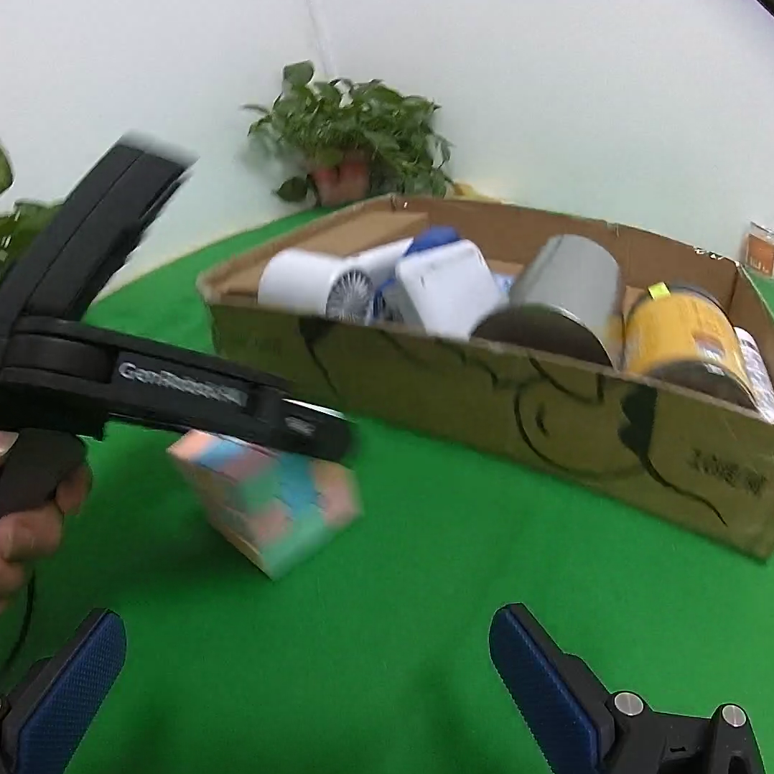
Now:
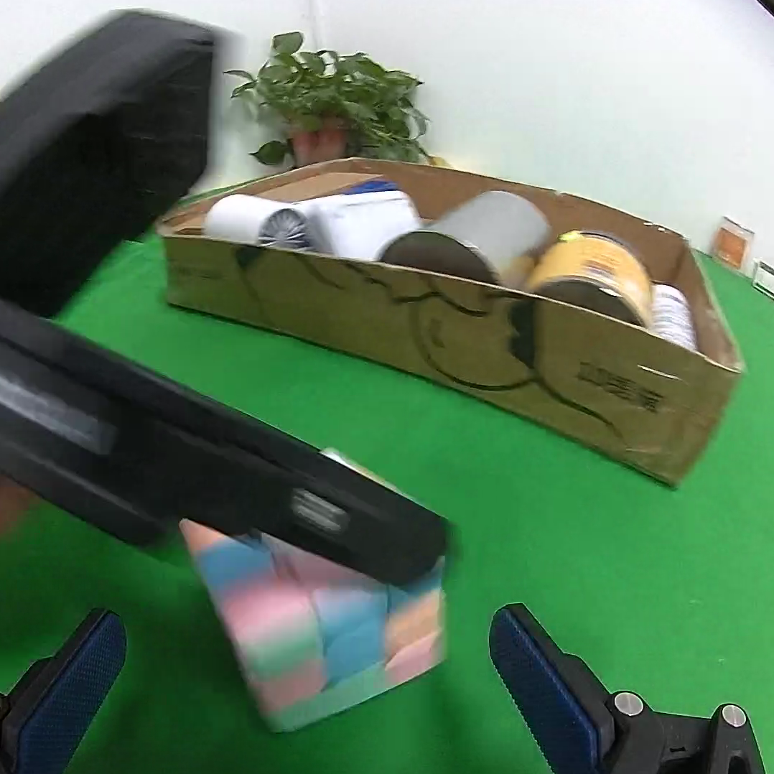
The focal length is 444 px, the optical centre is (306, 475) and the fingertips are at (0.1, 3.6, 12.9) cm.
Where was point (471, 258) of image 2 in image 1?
[584, 338]
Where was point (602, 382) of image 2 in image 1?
[712, 469]
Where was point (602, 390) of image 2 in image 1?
[710, 477]
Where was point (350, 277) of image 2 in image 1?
[445, 358]
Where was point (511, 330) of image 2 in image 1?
[621, 416]
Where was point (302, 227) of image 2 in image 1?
[371, 290]
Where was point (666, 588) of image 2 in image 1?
[755, 658]
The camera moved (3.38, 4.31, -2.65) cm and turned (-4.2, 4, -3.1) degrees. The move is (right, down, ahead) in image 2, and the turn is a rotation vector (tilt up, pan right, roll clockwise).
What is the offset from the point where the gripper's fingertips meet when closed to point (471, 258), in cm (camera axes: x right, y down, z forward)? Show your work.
Match in image 1: (584, 338)
Lens distortion: too large to triangulate
Estimated depth ≈ 20.5 cm
Right of the camera ≈ 8.8 cm
Down from the camera ≈ -11.6 cm
Offset = (right, down, depth) - fingertips = (8.8, -11.6, 20.5) - (0.1, 3.6, 12.9) = (8.7, -15.2, 7.6) cm
Between the fingers? no
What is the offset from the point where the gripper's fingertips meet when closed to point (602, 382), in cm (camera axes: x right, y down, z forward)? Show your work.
Match in image 1: (712, 469)
Lens distortion: too large to triangulate
Estimated depth ≈ 18.2 cm
Right of the camera ≈ 14.8 cm
Down from the camera ≈ -4.6 cm
Offset = (right, down, depth) - fingertips = (14.8, -4.6, 18.2) - (0.1, 3.6, 12.9) = (14.7, -8.2, 5.3) cm
Between the fingers? no
